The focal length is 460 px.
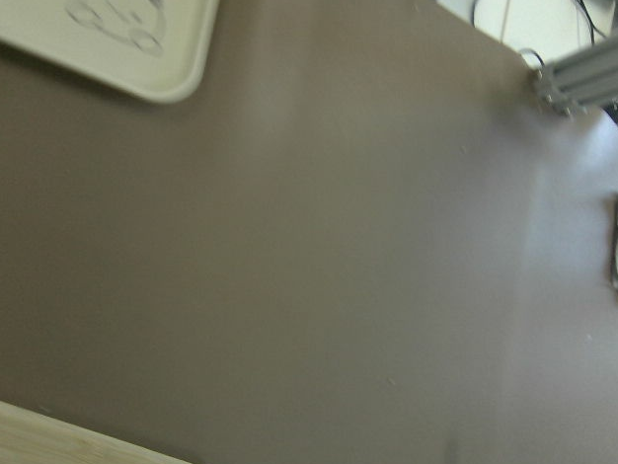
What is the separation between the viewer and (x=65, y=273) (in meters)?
0.32

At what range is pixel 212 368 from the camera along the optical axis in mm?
357

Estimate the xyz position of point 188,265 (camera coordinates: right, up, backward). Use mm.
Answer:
(-94, -26, -356)

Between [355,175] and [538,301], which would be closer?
[355,175]

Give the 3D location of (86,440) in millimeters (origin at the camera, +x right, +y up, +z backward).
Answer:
(-148, -139, -304)

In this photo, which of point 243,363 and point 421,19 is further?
point 421,19

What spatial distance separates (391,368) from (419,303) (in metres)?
0.07

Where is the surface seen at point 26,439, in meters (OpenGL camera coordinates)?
(-0.180, -0.133, -0.290)

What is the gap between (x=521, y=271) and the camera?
19.81 inches

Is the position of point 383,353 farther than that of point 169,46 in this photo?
Yes

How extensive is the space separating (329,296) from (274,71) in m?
0.20

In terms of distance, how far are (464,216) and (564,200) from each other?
0.16m

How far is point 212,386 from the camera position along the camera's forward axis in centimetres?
35.6

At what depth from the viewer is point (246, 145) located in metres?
0.38

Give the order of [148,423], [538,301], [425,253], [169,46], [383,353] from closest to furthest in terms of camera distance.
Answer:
[148,423], [169,46], [383,353], [425,253], [538,301]

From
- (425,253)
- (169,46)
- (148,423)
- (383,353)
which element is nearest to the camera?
(148,423)

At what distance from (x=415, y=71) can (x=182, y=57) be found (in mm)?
235

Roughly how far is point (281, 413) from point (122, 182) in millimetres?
223

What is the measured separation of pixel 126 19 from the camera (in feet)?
1.14

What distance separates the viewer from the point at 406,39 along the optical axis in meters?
0.47

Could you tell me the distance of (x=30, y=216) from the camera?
1.025 ft

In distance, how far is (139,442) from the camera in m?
0.33

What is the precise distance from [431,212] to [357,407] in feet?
0.66
